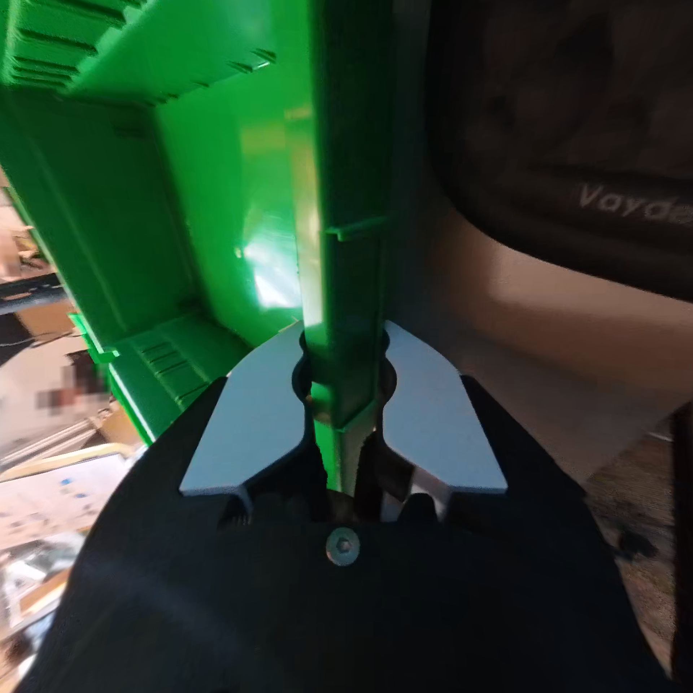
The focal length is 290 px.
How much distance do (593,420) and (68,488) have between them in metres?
1.005

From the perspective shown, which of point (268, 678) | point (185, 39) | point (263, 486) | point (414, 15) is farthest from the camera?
point (185, 39)

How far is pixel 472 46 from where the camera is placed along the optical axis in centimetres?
6.6

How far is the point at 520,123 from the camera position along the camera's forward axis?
0.065 m

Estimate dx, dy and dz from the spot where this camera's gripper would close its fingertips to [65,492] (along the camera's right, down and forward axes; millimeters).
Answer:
(-676, 361, 555)

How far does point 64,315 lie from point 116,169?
6.123 feet

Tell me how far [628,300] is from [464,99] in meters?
0.067

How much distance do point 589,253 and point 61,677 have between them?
4.72 inches

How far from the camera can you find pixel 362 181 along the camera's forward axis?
8.1cm

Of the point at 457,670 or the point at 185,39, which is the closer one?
the point at 457,670

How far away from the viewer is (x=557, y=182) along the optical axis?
6.5 centimetres

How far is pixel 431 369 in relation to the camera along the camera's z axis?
9.6cm

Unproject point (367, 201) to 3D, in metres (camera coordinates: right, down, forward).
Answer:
(0.006, -0.042, 0.085)

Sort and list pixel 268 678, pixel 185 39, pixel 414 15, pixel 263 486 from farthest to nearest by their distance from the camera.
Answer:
pixel 185 39 → pixel 414 15 → pixel 263 486 → pixel 268 678

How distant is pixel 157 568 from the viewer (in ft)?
0.156

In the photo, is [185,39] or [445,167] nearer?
[445,167]

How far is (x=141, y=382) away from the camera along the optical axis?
0.786 ft

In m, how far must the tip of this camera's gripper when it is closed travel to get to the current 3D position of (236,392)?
0.069

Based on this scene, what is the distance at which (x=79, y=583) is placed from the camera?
4.9 centimetres

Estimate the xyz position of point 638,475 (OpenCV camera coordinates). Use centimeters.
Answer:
(73.0, 32.3, 72.7)

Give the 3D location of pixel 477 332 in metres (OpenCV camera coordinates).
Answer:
(0.050, -0.005, 0.111)

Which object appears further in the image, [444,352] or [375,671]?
[444,352]

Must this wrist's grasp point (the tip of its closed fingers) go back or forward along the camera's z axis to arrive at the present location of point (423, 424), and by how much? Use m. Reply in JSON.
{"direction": "back", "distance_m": 0.067}

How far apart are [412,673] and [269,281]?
0.652ft

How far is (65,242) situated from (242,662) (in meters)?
0.317

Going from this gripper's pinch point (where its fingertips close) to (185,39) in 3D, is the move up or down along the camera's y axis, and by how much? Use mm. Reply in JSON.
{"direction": "up", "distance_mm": 105}

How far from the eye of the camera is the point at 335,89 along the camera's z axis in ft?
0.215
